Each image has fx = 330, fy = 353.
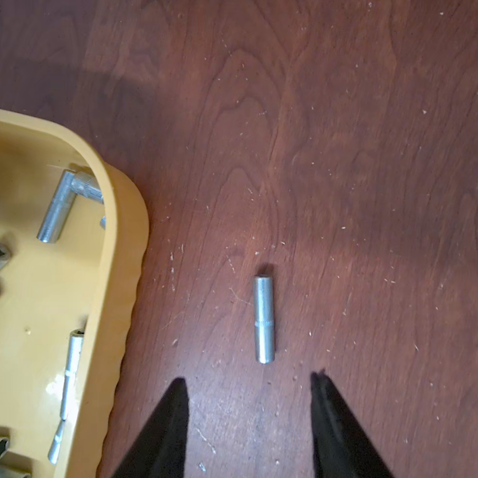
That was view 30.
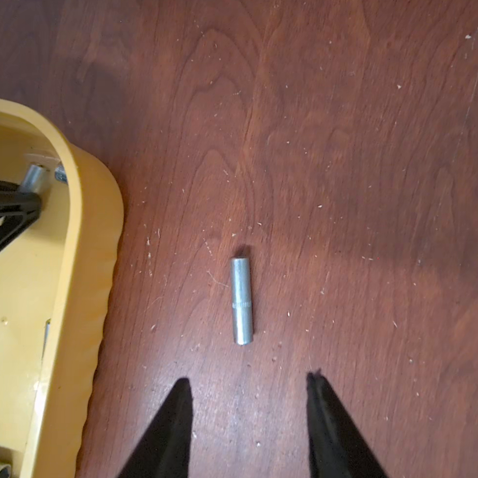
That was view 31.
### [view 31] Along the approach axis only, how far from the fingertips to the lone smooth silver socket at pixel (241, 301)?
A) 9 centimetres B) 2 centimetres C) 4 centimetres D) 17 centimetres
A

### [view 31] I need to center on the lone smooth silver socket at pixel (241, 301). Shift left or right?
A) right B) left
B

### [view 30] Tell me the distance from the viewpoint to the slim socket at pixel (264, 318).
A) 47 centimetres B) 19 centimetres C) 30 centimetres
B

